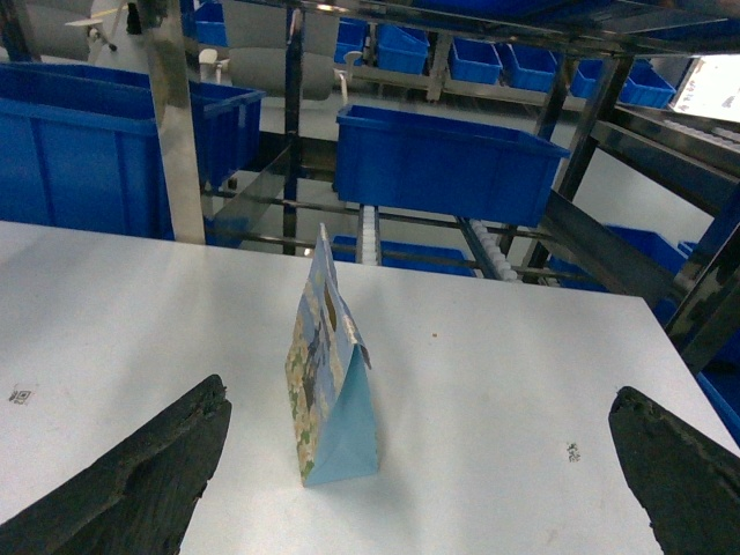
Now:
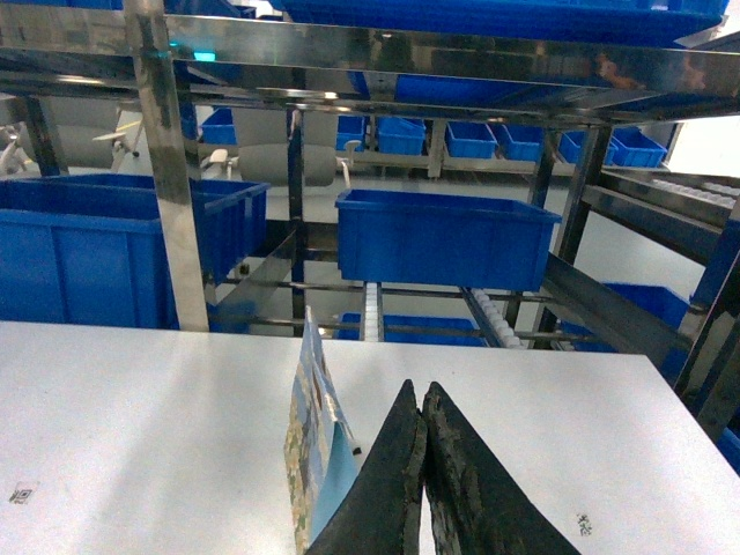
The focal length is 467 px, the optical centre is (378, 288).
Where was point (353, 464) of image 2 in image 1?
[364, 386]
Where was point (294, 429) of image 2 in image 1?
[298, 348]
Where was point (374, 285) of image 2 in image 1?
[371, 208]
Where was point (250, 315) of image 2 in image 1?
[243, 230]
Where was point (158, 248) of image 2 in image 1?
[151, 152]
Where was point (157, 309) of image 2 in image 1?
[149, 217]
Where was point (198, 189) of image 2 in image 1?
[197, 91]
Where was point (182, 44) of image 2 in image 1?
out of view
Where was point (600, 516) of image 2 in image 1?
[589, 444]
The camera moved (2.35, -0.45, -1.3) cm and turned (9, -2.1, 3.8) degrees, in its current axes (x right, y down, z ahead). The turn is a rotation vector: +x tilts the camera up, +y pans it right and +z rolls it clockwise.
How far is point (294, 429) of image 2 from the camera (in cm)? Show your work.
Match in image 1: (298, 348)
Lens distortion: small
Corrected for the turn = (298, 348) rotated by (-9, 2.1, -3.8) degrees = (320, 429)
Parallax in x = 320 - 294 = 26 px
Pixels from centre = 320 - 378 = -58 px
Depth = (focal length × move right - pixels from centre × move ahead) / parallax = (467 × 2.35 - (-58) × (-1.3)) / 26 = (1097.45 - 75.4) / 26 = 1022.05 / 26 = 39.3 cm
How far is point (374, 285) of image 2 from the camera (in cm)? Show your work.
Match in image 1: (371, 208)
Lens distortion: small
Corrected for the turn = (371, 208) rotated by (-9, 2.1, -3.8) degrees = (385, 282)
Parallax in x = 385 - 374 = 11 px
Pixels from centre = 385 - 378 = 7 px
Depth = (focal length × move right - pixels from centre × move ahead) / parallax = (467 × 2.35 - 7 × (-1.3)) / 11 = (1097.45 - (-9.1)) / 11 = 1106.55 / 11 = 100.6 cm
